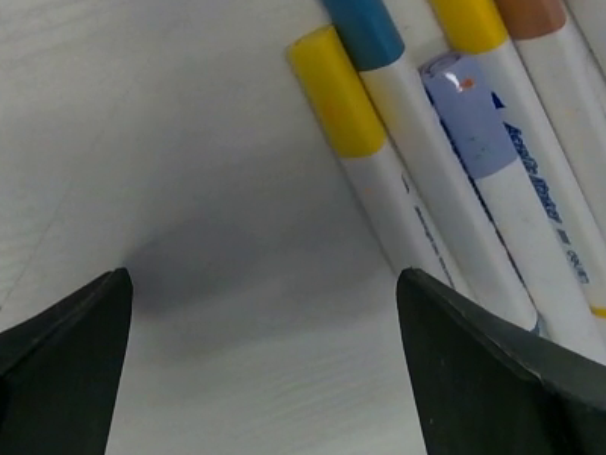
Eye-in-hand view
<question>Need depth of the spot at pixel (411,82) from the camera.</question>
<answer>Roughly 141 mm.</answer>
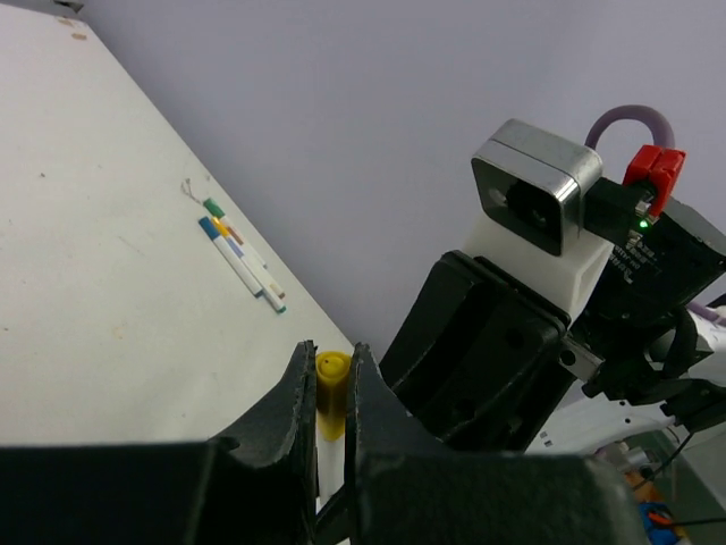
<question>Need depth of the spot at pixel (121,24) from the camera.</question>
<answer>Roughly 634 mm.</answer>
